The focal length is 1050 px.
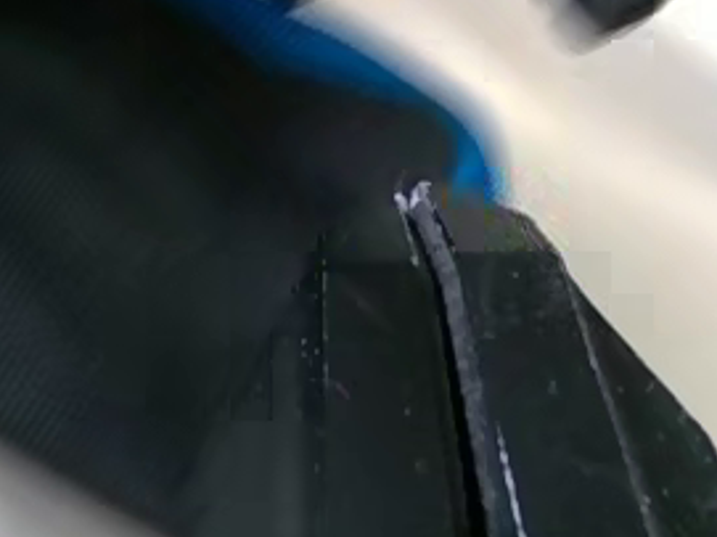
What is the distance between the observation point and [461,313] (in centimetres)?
7.2

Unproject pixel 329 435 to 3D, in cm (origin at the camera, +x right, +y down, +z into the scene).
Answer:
(-0.2, 1.0, 6.4)

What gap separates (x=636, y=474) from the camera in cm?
6.4

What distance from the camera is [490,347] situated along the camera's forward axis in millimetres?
69

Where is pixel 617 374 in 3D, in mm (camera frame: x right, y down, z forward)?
(17, 7, 69)

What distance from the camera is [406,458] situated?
63 millimetres

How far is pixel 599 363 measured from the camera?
0.228ft

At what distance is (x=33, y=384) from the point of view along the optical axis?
112 millimetres

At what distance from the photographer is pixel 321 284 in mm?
76

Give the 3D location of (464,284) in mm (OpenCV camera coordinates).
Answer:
(7, 1, 73)

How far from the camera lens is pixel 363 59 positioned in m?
0.166

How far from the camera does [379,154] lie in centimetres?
16.0
